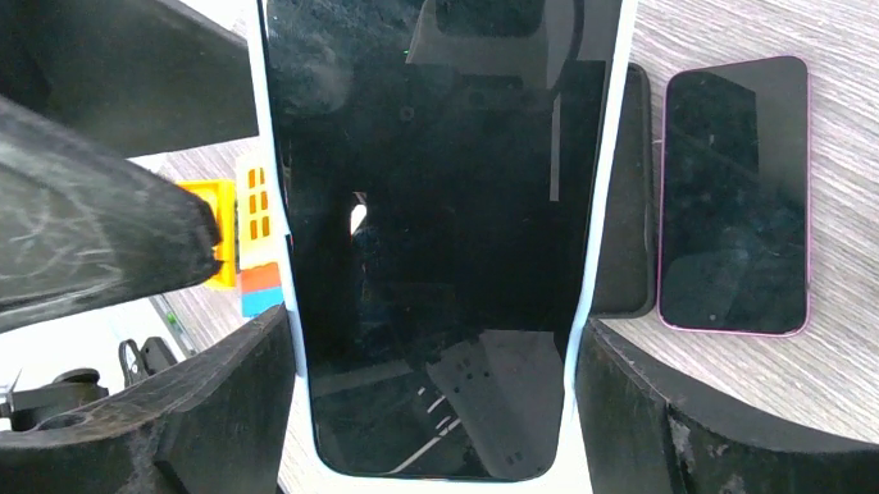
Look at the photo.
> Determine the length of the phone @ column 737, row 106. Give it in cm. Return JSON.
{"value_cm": 14.5}
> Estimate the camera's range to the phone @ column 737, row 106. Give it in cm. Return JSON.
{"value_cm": 29.6}
